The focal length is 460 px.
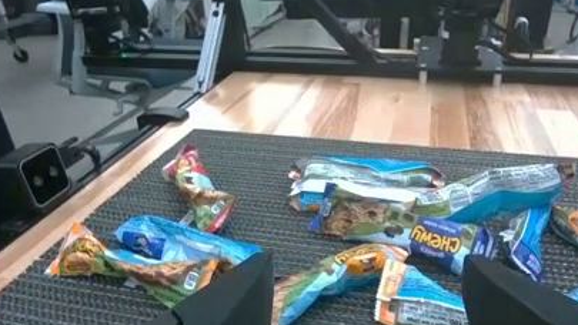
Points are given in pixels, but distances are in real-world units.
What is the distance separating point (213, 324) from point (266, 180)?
1.228 feet

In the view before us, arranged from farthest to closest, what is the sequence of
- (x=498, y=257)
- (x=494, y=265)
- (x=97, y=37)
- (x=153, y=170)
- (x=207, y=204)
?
(x=97, y=37)
(x=153, y=170)
(x=207, y=204)
(x=498, y=257)
(x=494, y=265)

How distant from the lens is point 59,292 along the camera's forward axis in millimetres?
313

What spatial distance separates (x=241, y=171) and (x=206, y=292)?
1.250ft

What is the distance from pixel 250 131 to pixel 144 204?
17.8 cm

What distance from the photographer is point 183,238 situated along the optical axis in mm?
310

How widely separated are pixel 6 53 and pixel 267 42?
150.30 inches

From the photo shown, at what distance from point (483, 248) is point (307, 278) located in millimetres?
112

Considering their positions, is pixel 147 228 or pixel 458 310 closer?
pixel 458 310

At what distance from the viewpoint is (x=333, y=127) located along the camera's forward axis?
559 mm

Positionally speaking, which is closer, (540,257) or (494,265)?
(494,265)

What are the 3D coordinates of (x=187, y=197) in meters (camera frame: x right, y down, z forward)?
(-0.081, 0.029, 0.382)

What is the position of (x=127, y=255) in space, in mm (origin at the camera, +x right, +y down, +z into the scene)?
(-102, 60, 302)

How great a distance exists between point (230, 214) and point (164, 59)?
520mm

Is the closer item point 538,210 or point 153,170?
point 538,210

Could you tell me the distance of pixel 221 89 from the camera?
0.716 meters

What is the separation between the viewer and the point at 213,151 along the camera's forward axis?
50.8cm

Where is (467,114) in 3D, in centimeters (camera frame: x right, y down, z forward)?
(22.6, -6.0, 57.6)

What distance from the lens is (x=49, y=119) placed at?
2.553m

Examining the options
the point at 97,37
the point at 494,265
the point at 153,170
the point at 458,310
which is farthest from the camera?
the point at 97,37

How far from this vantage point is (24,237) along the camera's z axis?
0.382 meters

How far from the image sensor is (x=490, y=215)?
1.046ft

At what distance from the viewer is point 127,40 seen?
2.828 feet
